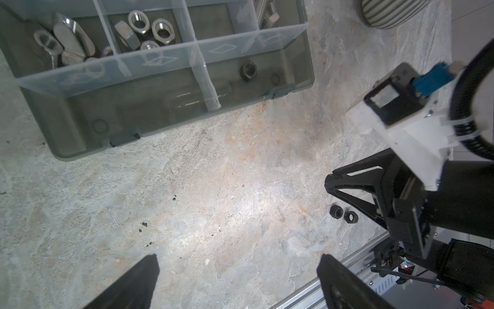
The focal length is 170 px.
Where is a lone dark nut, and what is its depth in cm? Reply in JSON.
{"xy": [248, 71], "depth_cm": 24.9}
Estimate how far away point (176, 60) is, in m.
0.192
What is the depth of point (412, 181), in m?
0.159
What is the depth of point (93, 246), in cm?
20.2
